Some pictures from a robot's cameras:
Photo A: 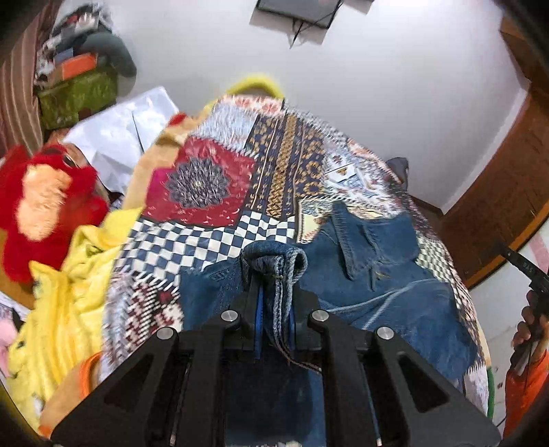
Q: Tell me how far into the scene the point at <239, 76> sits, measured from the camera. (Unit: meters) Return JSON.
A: {"result_m": 1.048}
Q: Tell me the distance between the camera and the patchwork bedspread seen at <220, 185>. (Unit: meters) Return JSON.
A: {"result_m": 0.375}
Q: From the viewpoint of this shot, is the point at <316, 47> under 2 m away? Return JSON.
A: {"result": true}
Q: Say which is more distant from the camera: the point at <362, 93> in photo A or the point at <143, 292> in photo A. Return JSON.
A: {"result": "point at <362, 93> in photo A"}
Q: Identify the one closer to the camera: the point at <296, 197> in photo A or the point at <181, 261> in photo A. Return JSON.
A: {"result": "point at <181, 261> in photo A"}
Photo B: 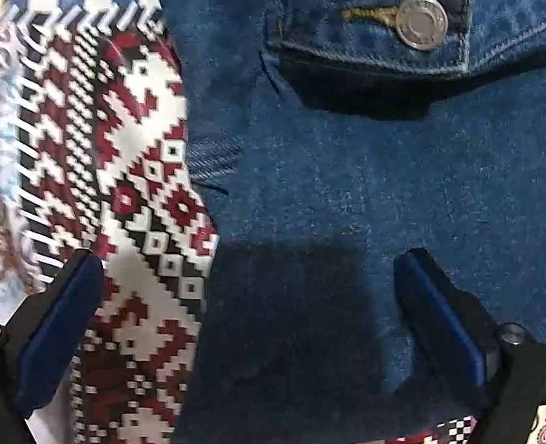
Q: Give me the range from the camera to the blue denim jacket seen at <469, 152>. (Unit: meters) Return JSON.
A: {"result_m": 0.129}
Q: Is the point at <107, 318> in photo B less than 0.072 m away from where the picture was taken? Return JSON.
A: {"result": false}
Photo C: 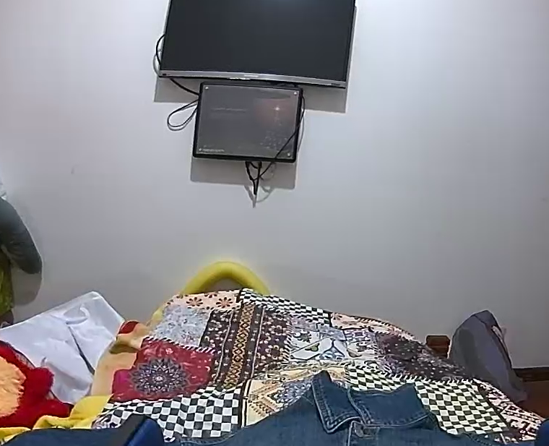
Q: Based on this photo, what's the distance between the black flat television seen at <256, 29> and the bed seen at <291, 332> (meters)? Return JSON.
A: {"result_m": 1.255}
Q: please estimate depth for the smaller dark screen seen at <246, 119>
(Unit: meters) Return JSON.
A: {"result_m": 1.709}
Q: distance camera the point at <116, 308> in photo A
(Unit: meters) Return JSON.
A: {"result_m": 0.178}
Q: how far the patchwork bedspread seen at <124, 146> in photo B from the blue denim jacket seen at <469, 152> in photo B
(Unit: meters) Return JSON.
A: {"result_m": 0.139}
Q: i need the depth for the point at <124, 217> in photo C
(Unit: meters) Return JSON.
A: {"result_m": 1.819}
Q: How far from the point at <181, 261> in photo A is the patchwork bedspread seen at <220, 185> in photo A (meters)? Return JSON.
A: {"result_m": 0.176}
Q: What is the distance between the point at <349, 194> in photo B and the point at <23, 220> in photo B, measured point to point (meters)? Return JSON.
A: {"result_m": 0.134}
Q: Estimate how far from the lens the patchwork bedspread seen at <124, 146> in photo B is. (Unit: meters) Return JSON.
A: {"result_m": 0.152}
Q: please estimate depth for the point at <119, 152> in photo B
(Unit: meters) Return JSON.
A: {"result_m": 0.150}
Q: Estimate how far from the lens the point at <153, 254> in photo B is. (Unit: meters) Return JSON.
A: {"result_m": 0.157}
